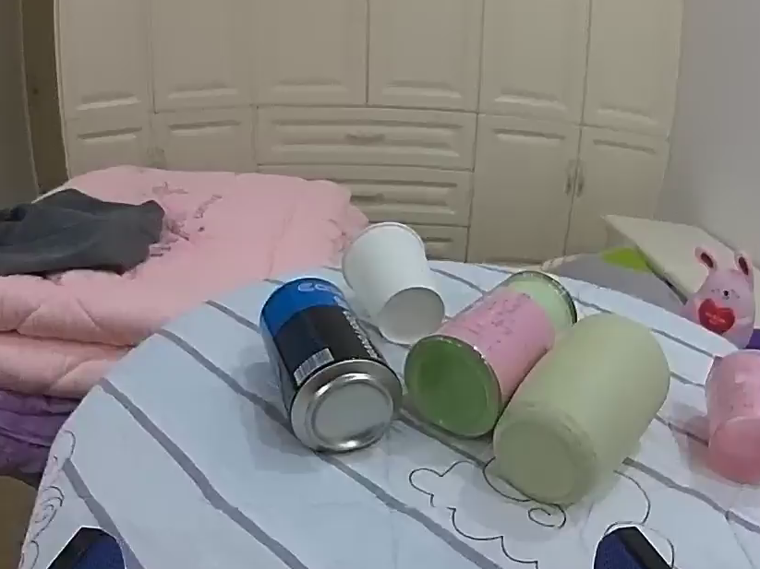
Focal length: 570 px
Of the white paper cup and the blue-black can, the one sitting further away is the white paper cup.
The true width of the blue-black can is 59mm.
